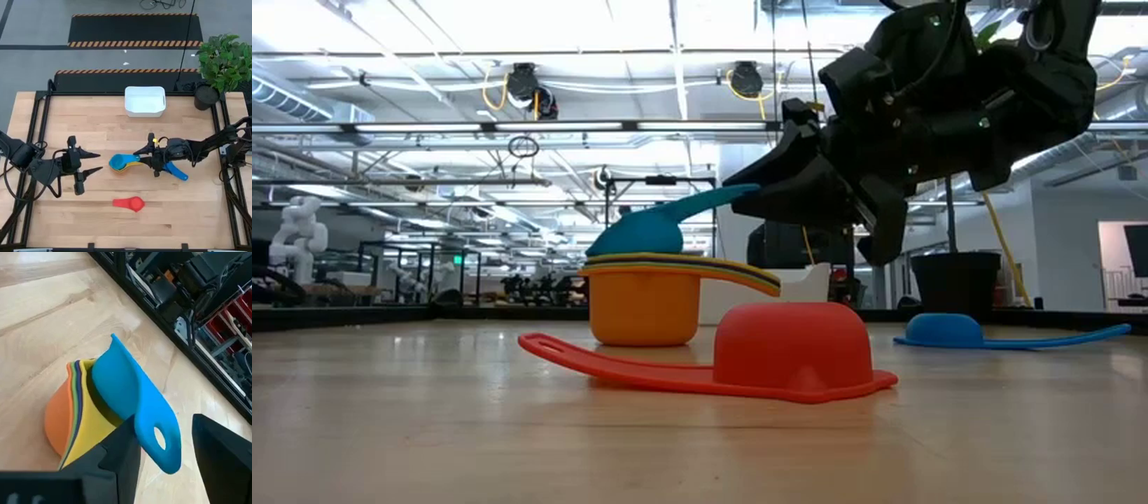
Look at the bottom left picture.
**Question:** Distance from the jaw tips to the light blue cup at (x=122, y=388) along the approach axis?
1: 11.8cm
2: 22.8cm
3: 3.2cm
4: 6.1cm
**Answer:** 3

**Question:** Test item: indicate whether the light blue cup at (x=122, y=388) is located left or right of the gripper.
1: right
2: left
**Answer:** 2

